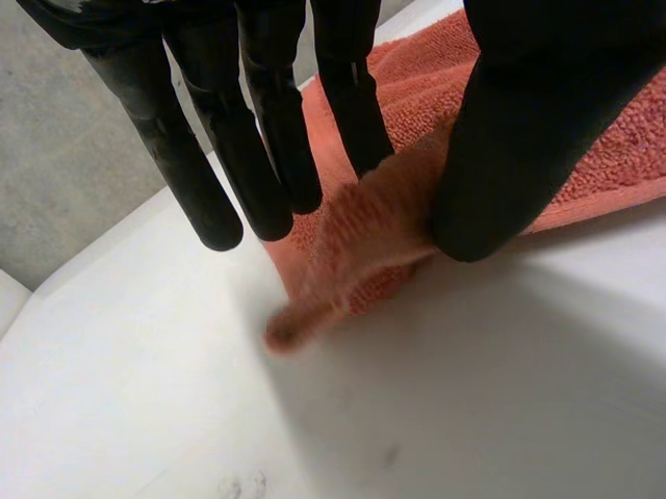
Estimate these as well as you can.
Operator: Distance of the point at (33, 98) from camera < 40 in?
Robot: Yes
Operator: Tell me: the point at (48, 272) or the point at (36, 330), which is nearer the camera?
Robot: The point at (36, 330)
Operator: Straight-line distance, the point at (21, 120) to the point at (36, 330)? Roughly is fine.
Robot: 12 in
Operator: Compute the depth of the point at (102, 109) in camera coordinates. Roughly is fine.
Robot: 22 in
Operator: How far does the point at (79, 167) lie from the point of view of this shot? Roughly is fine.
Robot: 23 in
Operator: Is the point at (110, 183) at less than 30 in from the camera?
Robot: Yes
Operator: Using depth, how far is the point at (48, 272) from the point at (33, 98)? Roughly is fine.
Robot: 10 in
